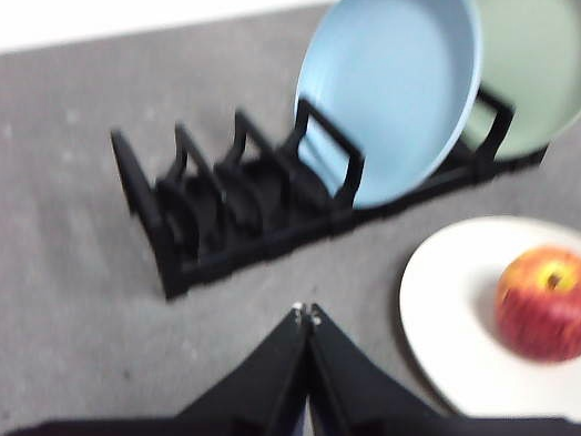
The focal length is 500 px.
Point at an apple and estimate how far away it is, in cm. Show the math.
Position in the image: (553, 298)
Edge pixels: (525, 355), (576, 254)
Span in pixels = sqrt((576 - 525)^2 + (355 - 254)^2) = 113 px
Actual span ≈ 7.6 cm
Depth = focal length * actual span / span in pixels = 500 * 7.6 / 113 = 33.6 cm
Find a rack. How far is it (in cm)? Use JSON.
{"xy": [191, 230], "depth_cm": 41.2}
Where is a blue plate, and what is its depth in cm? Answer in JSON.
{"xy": [390, 69], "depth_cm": 45.4}
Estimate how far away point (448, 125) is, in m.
0.383
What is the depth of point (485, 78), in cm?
52.5
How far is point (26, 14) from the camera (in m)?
0.675
